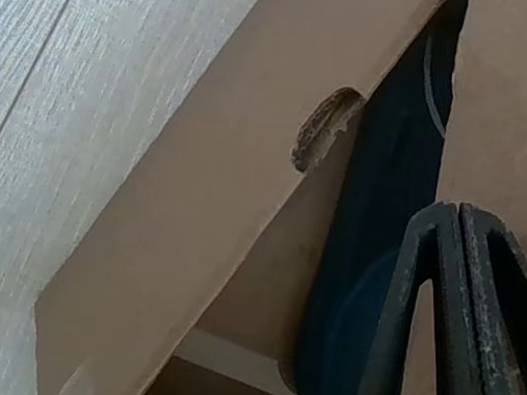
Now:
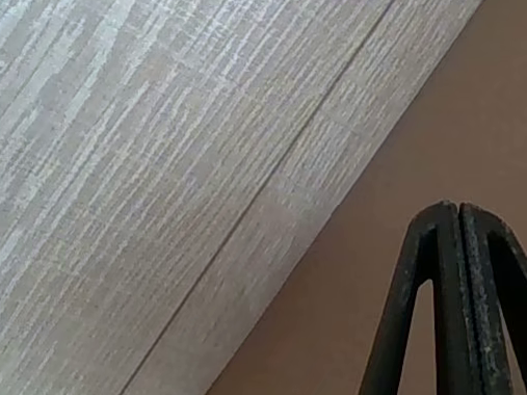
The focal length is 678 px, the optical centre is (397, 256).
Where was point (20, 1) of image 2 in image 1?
out of view
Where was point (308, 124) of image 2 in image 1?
out of view
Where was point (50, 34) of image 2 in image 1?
out of view
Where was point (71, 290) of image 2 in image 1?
out of view
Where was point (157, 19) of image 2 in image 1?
out of view
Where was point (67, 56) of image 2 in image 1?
out of view
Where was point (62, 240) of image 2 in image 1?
out of view
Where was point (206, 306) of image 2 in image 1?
[48, 94]
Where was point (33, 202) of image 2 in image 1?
out of view
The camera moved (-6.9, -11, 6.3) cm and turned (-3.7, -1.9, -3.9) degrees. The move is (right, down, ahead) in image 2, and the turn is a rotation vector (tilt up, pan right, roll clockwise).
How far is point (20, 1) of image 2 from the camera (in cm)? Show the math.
Match in image 1: out of view, so can't triangulate
Estimated depth ~ 15.4 cm
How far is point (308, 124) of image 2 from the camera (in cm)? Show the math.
Match in image 1: out of view, so can't triangulate
Estimated depth ~ 19.5 cm
